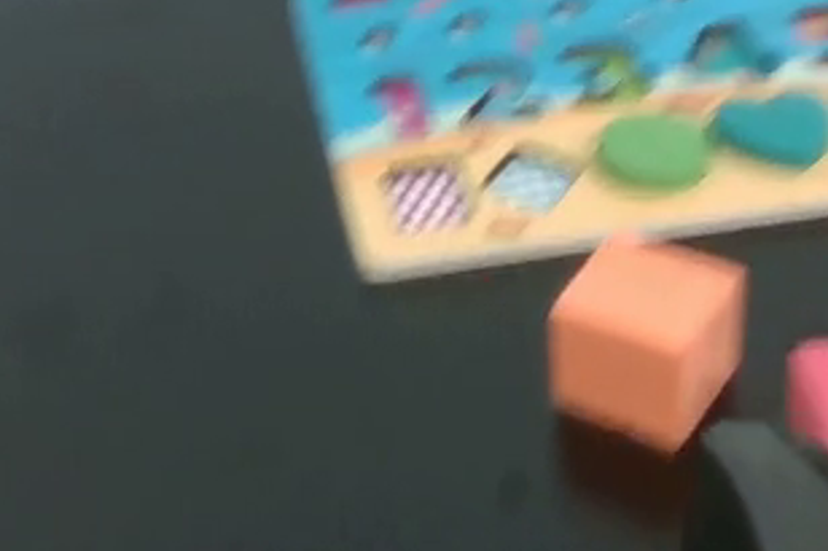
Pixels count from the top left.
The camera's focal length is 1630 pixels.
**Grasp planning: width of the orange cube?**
50 millimeters.

